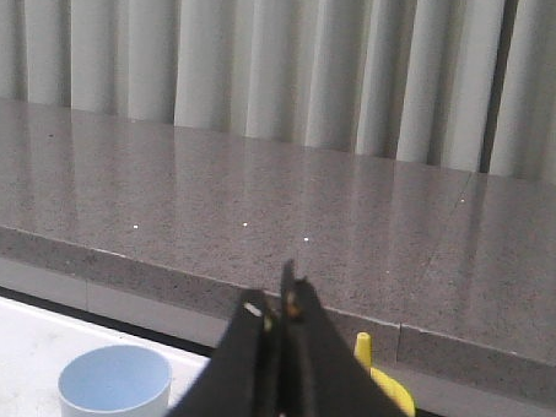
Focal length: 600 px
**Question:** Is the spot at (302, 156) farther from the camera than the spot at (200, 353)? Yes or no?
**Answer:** yes

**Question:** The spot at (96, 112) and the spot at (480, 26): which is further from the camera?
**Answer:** spot at (96, 112)

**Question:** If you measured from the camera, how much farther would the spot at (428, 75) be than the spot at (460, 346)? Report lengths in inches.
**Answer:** 21.9

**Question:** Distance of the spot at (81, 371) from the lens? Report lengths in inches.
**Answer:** 17.1

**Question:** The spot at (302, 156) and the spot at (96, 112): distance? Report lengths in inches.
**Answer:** 22.3

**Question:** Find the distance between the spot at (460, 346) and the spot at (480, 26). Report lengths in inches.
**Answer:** 26.6

